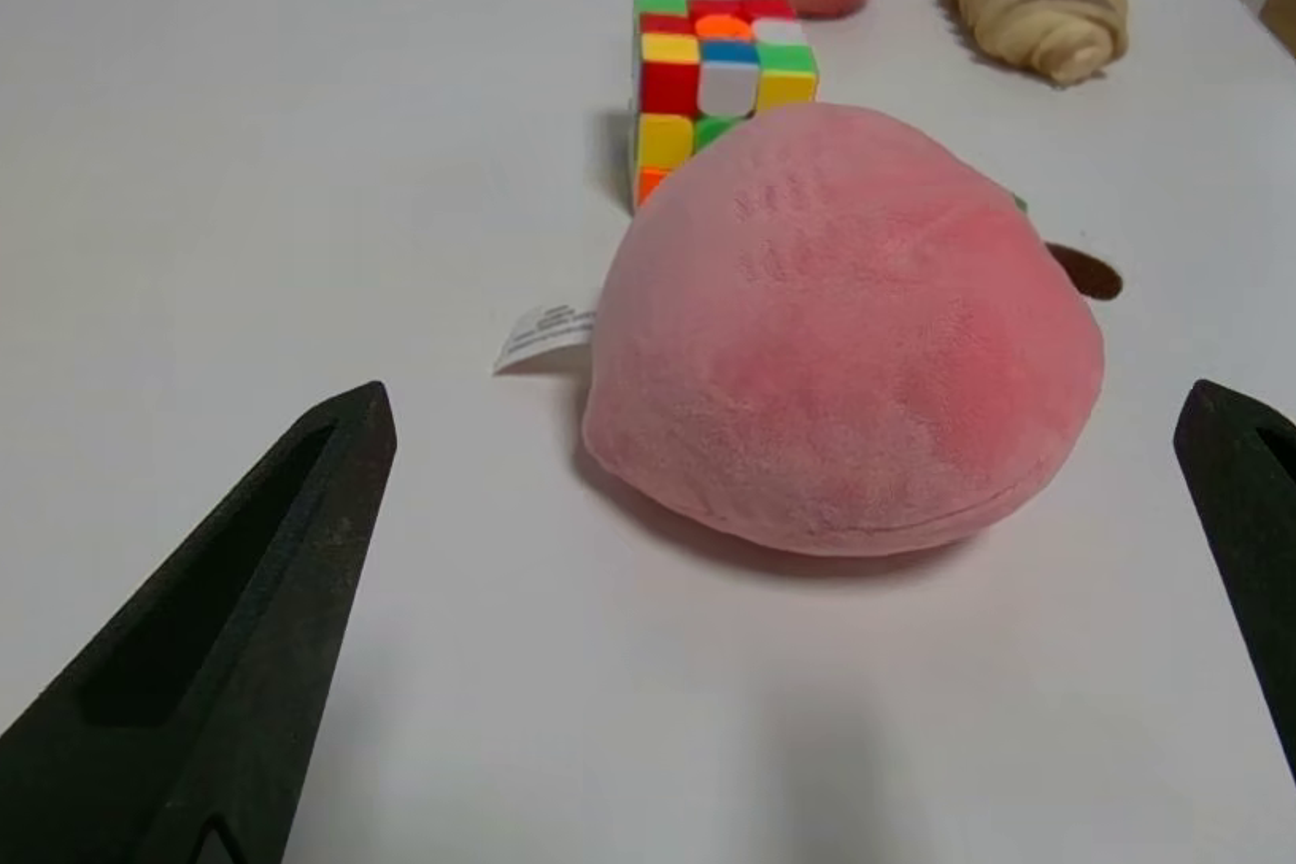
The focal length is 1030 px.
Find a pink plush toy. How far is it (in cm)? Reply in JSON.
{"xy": [850, 335], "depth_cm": 20.8}
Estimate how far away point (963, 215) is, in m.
0.218
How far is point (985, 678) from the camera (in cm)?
23.4
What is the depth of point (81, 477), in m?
0.261
